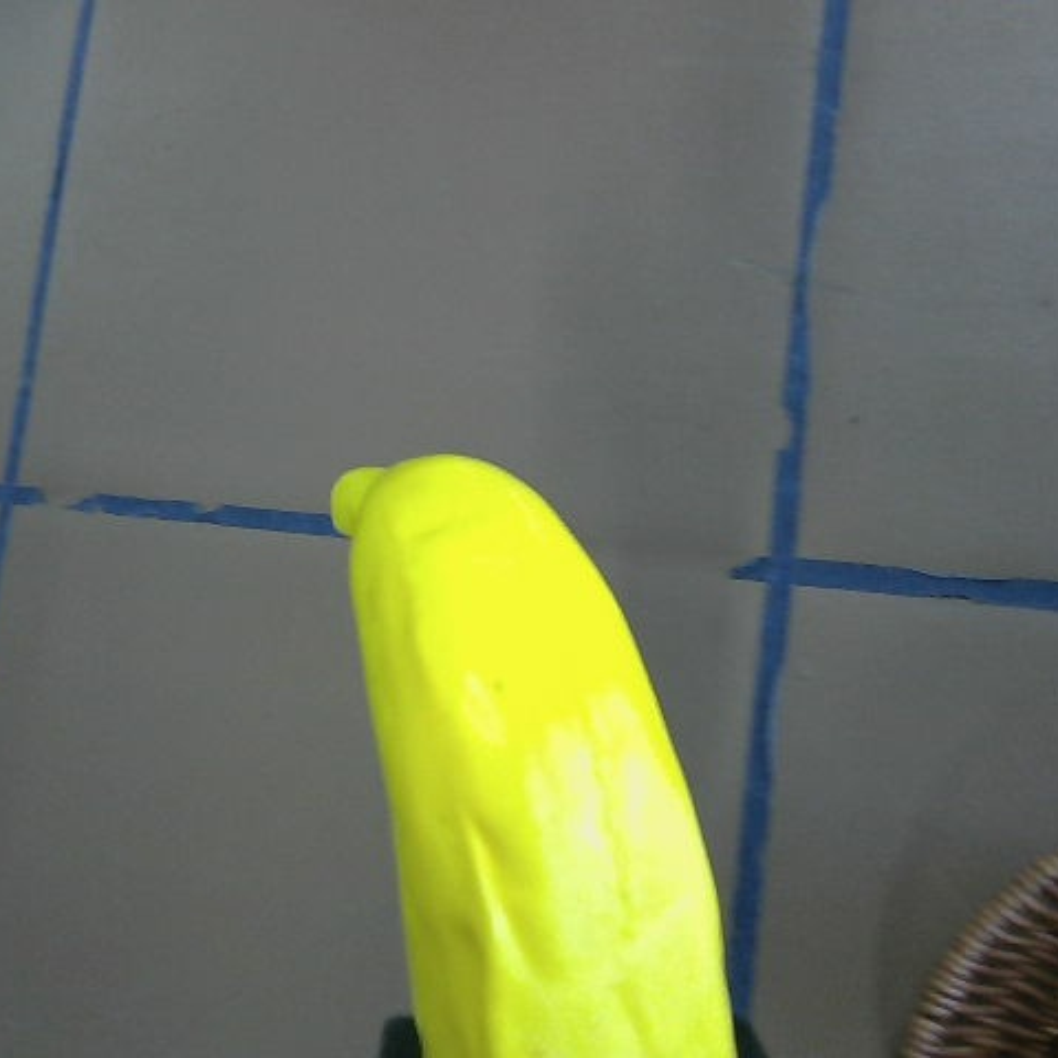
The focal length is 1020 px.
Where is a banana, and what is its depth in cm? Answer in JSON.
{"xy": [563, 926], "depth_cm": 12.0}
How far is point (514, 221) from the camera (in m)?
0.443
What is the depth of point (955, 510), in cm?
35.8
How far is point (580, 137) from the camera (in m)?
0.436
